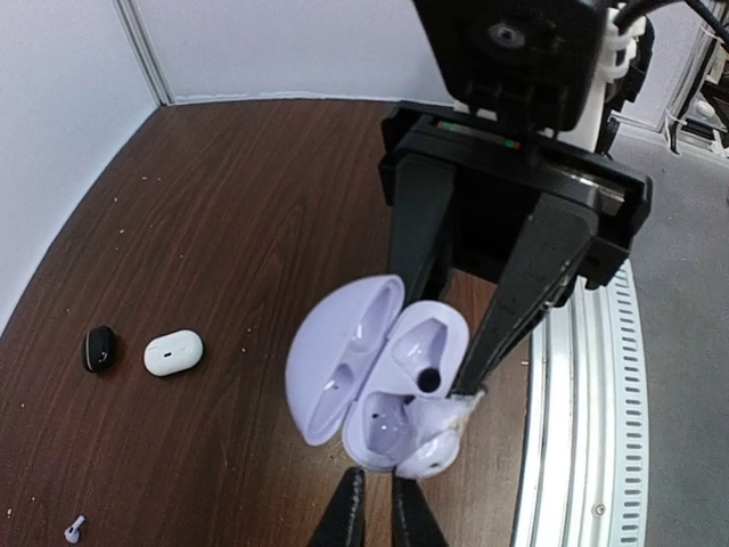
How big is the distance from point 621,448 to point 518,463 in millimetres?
104

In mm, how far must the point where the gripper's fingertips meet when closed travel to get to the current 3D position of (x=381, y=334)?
41

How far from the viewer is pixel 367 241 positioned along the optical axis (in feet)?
1.394

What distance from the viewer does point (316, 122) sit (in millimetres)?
559

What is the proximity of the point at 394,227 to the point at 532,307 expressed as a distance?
4.7cm

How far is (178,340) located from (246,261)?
0.121 meters

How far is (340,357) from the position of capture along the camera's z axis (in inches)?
3.50

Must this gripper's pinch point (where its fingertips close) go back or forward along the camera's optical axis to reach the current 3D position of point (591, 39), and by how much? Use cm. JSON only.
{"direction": "back", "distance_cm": 4.5}

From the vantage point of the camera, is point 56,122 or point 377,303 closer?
point 377,303

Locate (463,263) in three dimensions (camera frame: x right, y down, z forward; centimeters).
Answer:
(3.8, -0.9, 16.1)

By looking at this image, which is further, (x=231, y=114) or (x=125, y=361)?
(x=231, y=114)

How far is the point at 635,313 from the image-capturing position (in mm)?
351

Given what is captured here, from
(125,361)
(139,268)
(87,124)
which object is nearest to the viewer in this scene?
(125,361)

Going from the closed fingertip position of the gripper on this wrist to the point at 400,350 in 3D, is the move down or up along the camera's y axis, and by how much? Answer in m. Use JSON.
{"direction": "up", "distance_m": 0.036}

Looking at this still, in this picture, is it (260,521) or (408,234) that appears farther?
(260,521)

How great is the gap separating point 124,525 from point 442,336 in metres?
0.376

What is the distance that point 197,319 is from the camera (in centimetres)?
38.4

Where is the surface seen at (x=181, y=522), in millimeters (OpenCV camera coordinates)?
(-174, 214, 271)

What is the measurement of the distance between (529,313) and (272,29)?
67.7 cm

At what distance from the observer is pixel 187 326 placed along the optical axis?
38.0 centimetres

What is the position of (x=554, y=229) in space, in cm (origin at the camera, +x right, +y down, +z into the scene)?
(5.1, -1.6, 10.1)

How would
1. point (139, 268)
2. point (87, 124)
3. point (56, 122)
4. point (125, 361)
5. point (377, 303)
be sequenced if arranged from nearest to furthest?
point (377, 303) < point (125, 361) < point (139, 268) < point (56, 122) < point (87, 124)

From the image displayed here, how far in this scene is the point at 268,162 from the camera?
513 mm

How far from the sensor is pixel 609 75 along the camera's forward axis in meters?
0.081

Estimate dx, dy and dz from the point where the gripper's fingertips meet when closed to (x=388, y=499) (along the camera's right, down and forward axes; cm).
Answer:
(1.1, 12.3, 18.9)

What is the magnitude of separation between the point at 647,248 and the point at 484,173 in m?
0.416

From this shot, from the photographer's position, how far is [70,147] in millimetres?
497
